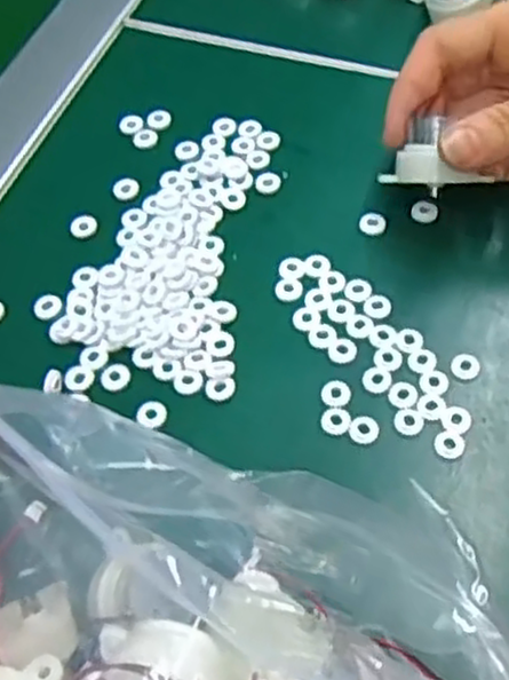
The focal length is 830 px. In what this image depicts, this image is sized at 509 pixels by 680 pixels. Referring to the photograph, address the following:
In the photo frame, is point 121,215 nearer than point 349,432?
No

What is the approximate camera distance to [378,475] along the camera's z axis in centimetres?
28.4

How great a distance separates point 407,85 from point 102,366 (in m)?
0.163

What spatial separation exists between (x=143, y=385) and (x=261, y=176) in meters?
0.109

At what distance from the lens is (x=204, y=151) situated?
0.374 metres

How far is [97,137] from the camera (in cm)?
38.7

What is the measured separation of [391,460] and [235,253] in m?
0.111

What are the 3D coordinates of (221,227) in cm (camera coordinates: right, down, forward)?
(-1.4, -4.8, 35.0)

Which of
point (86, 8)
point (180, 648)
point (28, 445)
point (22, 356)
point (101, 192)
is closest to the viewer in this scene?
point (180, 648)

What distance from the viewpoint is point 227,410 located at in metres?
0.305

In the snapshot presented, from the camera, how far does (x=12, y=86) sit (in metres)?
0.425

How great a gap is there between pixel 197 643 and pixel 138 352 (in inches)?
5.81

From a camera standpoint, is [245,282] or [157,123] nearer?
[245,282]

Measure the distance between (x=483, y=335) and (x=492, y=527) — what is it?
2.98 inches

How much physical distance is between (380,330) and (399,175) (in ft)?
0.204

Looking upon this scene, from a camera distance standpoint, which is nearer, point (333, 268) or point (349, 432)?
point (349, 432)

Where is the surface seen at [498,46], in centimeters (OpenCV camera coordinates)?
(9.7, -11.7, 32.1)

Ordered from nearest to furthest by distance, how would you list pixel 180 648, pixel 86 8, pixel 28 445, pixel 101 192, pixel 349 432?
pixel 180 648 → pixel 28 445 → pixel 349 432 → pixel 101 192 → pixel 86 8

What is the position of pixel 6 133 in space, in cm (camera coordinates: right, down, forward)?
(-12.1, -10.1, 41.6)

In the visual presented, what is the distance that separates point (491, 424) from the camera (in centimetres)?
29.1

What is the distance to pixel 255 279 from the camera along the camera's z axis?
1.102 feet

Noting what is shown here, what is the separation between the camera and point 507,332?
0.311 meters

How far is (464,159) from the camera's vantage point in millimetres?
300
